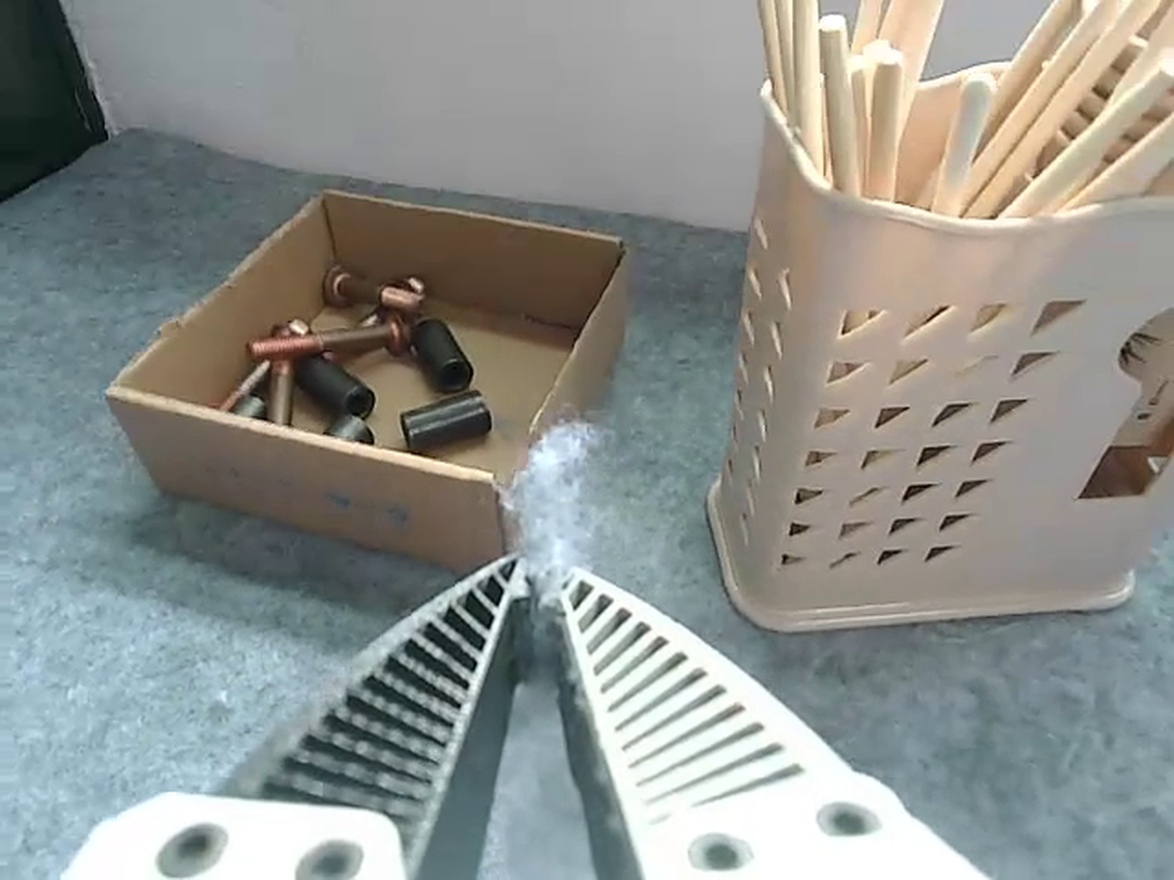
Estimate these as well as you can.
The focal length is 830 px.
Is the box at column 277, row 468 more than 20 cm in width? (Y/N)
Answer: N
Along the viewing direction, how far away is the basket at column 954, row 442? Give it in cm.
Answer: 22
